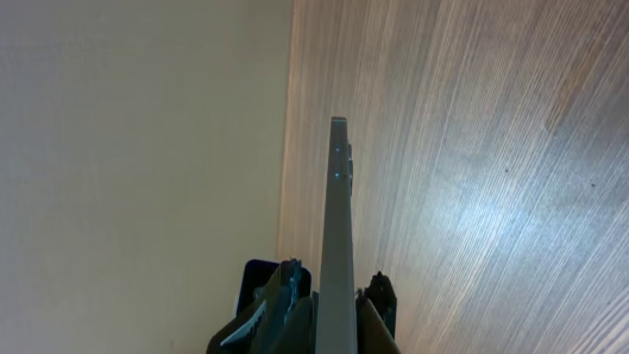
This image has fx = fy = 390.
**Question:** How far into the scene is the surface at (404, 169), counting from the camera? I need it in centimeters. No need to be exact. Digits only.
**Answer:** 51

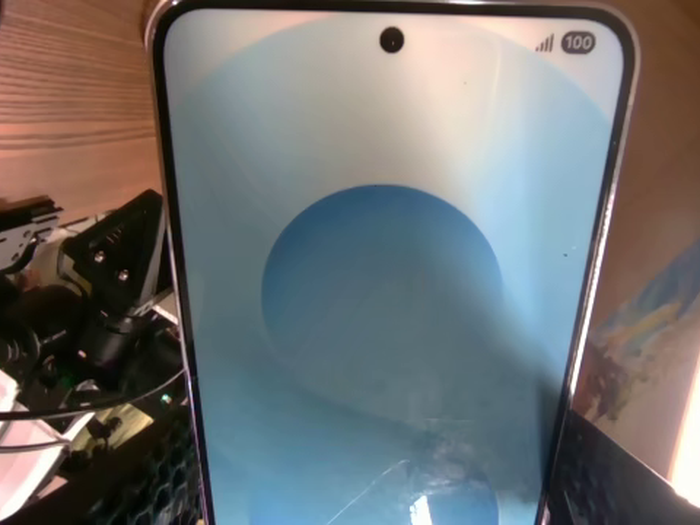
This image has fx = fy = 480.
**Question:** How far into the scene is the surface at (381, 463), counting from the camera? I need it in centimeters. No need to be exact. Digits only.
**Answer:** 9

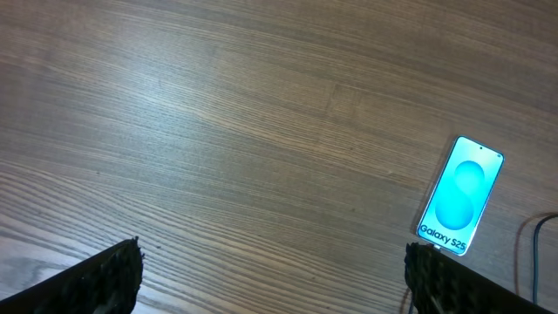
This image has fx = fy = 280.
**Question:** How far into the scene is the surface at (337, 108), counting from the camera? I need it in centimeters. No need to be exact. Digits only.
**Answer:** 38

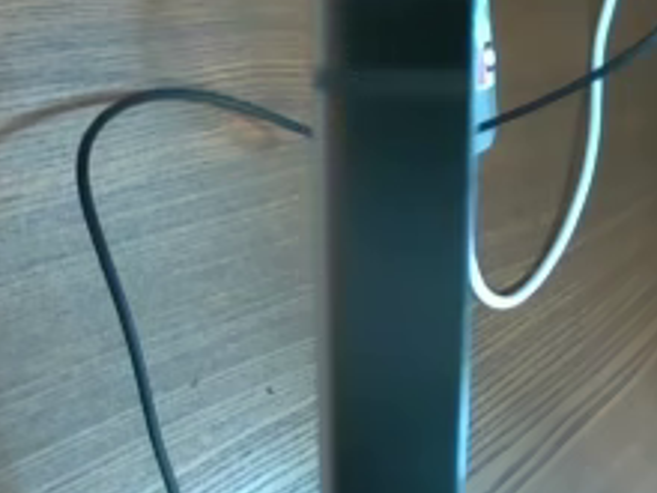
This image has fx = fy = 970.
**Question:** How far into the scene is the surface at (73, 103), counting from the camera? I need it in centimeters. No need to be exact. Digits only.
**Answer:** 36

